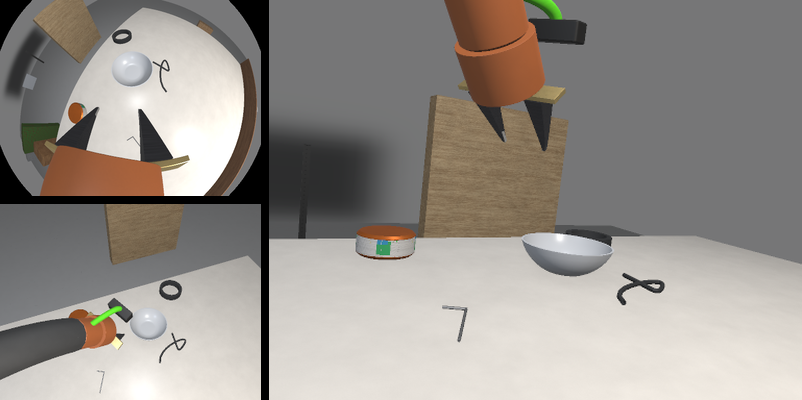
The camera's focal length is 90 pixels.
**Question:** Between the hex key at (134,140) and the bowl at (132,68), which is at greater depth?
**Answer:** the bowl

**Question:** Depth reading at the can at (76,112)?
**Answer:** approx. 11.2 inches

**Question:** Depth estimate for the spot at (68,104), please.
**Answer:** approx. 13.1 inches

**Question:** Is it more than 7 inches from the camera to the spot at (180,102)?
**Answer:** yes

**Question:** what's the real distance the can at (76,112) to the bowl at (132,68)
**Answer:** approx. 10.9 inches

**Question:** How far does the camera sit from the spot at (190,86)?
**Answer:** approx. 11.6 inches

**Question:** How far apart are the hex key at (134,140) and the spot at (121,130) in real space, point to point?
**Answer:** approx. 2.3 inches

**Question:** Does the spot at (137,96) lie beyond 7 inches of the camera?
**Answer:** yes

